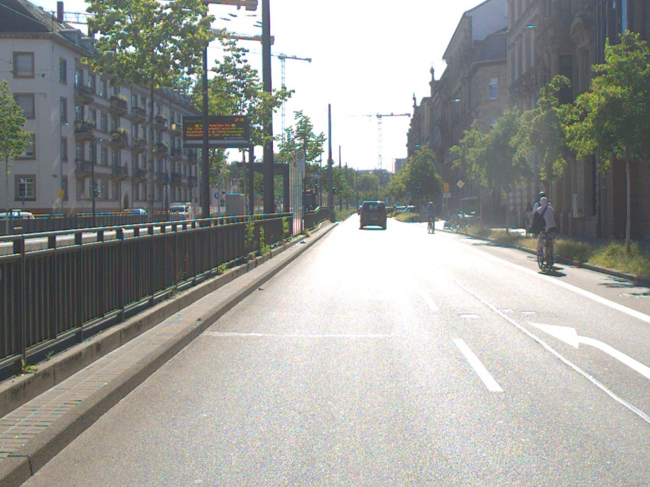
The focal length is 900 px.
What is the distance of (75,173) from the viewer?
261 ft

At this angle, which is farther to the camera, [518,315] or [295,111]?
[295,111]

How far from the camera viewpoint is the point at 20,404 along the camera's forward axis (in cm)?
627

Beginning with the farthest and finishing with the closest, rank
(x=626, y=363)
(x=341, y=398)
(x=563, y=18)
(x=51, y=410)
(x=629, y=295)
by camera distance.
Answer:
1. (x=563, y=18)
2. (x=629, y=295)
3. (x=626, y=363)
4. (x=341, y=398)
5. (x=51, y=410)

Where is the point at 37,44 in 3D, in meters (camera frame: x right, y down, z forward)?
(-23.36, -15.50, 73.54)

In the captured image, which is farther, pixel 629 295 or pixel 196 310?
pixel 629 295

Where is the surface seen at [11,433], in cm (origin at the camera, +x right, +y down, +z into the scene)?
(-195, 113, 574)

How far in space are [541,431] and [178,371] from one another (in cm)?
365

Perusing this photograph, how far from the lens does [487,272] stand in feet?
69.0

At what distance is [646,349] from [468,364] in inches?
95.6

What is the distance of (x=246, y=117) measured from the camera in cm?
2235

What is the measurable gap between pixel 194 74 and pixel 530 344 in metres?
6.73

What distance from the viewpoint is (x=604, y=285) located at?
1776cm

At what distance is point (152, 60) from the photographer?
13605mm

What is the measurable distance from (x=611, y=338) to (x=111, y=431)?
6752 mm

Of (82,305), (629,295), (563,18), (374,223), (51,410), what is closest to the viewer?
(51,410)

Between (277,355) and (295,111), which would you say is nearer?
(277,355)

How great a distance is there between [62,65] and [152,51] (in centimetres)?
6741

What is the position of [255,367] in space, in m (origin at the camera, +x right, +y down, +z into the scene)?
(-0.65, 1.11, 8.59)

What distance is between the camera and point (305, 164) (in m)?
42.8

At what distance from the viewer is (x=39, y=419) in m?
5.98

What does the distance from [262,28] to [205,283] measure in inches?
634

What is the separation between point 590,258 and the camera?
24.3m
